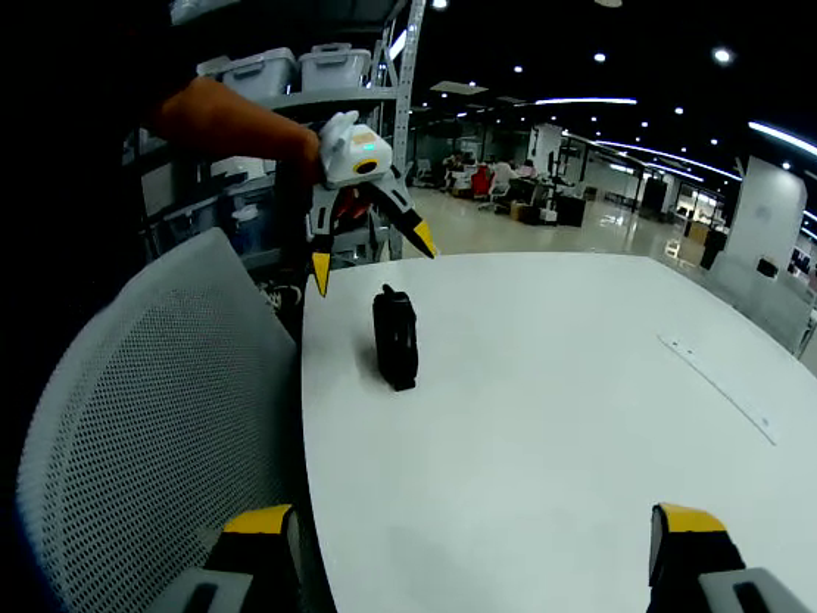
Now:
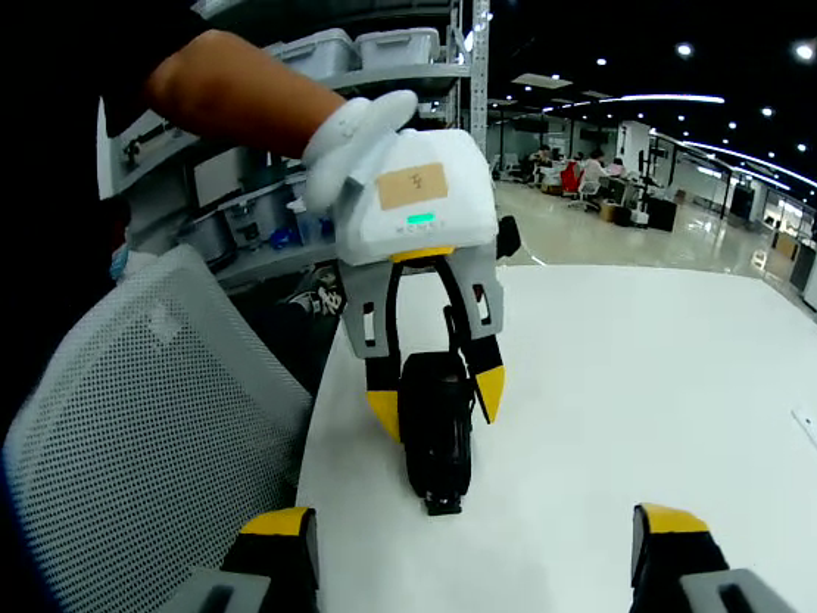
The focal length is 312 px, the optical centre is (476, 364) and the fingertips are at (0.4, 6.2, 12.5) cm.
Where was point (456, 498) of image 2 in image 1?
[410, 377]
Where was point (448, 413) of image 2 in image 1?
[404, 315]
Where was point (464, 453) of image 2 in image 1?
[414, 346]
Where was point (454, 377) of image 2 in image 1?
[404, 300]
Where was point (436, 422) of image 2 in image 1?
[397, 319]
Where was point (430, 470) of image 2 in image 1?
[394, 355]
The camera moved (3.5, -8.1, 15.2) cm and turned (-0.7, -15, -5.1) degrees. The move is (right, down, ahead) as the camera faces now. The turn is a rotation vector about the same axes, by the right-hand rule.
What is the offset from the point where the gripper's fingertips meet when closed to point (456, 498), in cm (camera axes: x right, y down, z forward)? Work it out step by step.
Same point in image 1: (410, 377)
Lens distortion: too large to triangulate
Depth by eye ≈ 19.7 cm
Right of the camera ≈ -1.4 cm
Down from the camera ≈ 9.1 cm
Offset = (right, down, depth) − fingertips = (-1.4, 9.1, 19.7) − (0.4, 6.2, 12.5) = (-1.8, 2.9, 7.2) cm
Between the fingers? no
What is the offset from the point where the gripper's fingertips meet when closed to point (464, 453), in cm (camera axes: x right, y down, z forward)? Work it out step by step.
Same point in image 1: (414, 346)
Lens distortion: small
Corrected for the turn = (414, 346) rotated by (0.7, 15, 5.1) degrees = (498, 341)
Shift in y = 341 − 453 = -112 px
Pixels from centre = 341 − 364 = -23 px
Depth = (focal length × move down − pixels from centre × move ahead) / shift = (312 × (-8.1) − (-23) × 15.2) / (-112) = (-2527.2 − (-349.6)) / (-112) = -2177.6 / (-112) = 19.4 cm
Right of the camera = (x − centre x) × depth / focal length = (464 − 476) × 19.4 / 312 = -0.7 cm
Down from the camera = (y − centre y) × depth / focal length = (453 − 364) × 19.4 / 312 = 5.5 cm
Offset = (right, down, depth) − fingertips = (-0.7, 5.5, 19.4) − (0.4, 6.2, 12.5) = (-1.1, -0.7, 6.9) cm
Between the fingers? no
